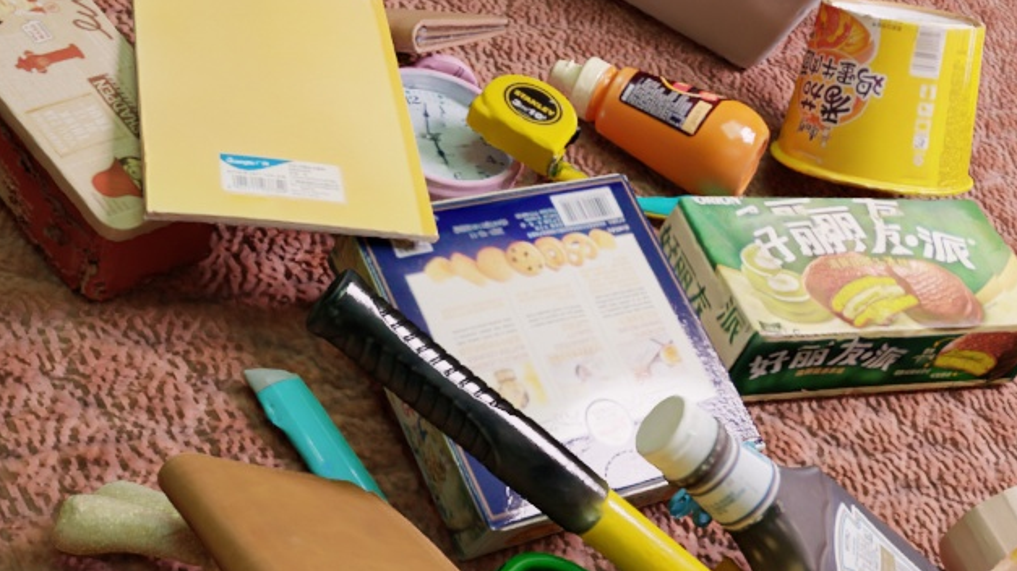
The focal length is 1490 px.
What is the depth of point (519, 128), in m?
0.832
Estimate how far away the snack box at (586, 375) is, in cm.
78.1
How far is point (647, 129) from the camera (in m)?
0.941
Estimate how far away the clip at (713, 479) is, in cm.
75.2
